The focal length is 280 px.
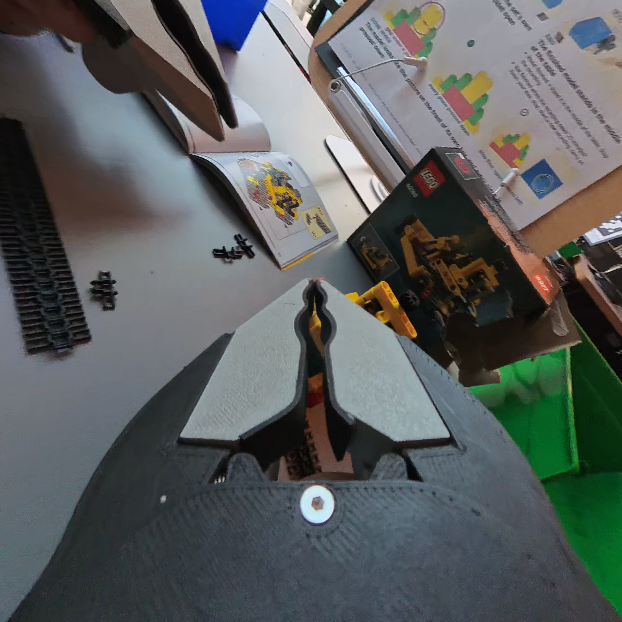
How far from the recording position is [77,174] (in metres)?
0.167

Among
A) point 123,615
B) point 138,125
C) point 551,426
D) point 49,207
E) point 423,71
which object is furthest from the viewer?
point 423,71

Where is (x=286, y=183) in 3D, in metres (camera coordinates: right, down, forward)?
(-0.023, -0.118, 0.262)

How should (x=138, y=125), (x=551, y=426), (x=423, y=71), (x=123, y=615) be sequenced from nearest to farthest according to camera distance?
(x=123, y=615)
(x=551, y=426)
(x=138, y=125)
(x=423, y=71)

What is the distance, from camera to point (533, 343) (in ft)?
0.708

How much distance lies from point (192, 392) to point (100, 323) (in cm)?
9.5

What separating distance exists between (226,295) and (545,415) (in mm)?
223

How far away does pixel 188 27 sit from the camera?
6.14 inches

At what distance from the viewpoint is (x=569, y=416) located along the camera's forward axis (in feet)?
0.545

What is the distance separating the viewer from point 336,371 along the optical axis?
0.269 ft

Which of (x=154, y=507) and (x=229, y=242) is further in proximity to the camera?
(x=229, y=242)

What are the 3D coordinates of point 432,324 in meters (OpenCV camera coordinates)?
(0.113, 0.013, 0.264)

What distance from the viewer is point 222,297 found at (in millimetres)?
185

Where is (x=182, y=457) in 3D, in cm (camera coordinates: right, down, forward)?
(-2.8, 3.1, 6.1)

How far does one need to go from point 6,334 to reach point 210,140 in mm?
199

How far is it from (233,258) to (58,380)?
118 millimetres

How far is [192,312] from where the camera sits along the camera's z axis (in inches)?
6.65

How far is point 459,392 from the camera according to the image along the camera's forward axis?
0.249 ft

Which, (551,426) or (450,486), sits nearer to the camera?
(450,486)

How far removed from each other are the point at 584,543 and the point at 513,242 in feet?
1.072

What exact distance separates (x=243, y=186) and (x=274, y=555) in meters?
0.231

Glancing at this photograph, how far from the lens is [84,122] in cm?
18.5
